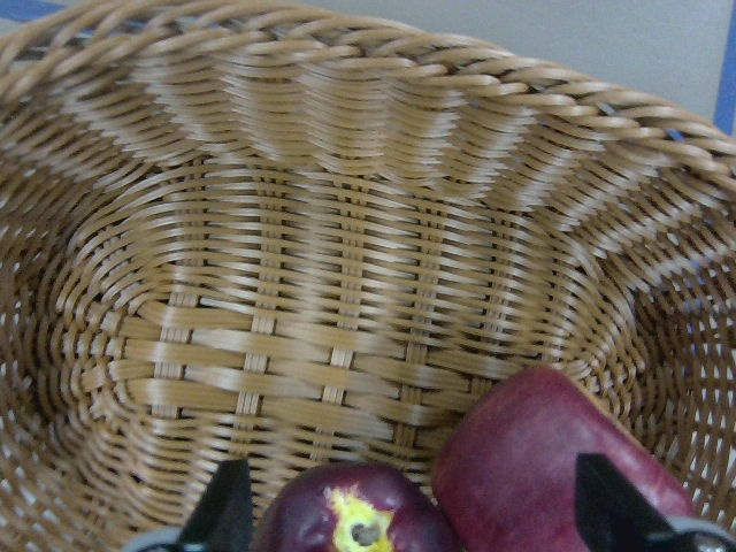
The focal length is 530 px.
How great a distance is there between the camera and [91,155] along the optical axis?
7.38 inches

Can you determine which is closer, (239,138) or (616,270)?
(239,138)

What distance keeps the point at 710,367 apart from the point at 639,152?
0.106m

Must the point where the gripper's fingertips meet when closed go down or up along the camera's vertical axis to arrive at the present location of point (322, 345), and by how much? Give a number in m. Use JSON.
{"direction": "up", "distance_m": 0.030}

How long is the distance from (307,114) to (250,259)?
0.063 metres

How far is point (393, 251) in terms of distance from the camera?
222mm

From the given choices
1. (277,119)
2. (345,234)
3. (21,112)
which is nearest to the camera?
(21,112)

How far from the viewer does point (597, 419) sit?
0.175 meters

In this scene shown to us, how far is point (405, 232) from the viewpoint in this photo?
0.222 meters

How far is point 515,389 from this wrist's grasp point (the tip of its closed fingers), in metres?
0.050

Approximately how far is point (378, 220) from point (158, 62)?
0.099 meters

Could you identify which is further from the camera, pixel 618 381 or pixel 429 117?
pixel 618 381

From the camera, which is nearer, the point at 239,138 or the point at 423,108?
the point at 423,108

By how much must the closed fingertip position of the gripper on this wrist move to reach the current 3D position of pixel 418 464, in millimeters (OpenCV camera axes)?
(7, 21, 66)

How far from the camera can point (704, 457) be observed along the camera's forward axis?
0.226m

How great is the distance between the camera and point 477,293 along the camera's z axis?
0.226 m

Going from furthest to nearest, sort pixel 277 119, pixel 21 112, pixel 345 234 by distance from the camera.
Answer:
pixel 345 234
pixel 277 119
pixel 21 112

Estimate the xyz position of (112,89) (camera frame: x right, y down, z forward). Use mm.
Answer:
(-83, -58, 168)

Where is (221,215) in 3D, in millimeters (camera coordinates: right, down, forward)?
(-60, -22, 209)

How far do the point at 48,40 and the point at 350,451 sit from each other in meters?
0.179

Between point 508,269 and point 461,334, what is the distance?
3.4 cm

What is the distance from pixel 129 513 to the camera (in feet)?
0.692

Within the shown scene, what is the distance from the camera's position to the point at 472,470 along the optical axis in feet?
0.583

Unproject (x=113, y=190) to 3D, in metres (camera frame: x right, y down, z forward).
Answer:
(-0.099, -0.031, 0.201)

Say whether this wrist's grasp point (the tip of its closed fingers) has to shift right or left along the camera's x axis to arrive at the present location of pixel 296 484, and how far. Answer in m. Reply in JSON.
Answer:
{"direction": "left", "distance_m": 0.036}

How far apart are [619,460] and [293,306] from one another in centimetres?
13.0

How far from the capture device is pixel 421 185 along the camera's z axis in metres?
0.221
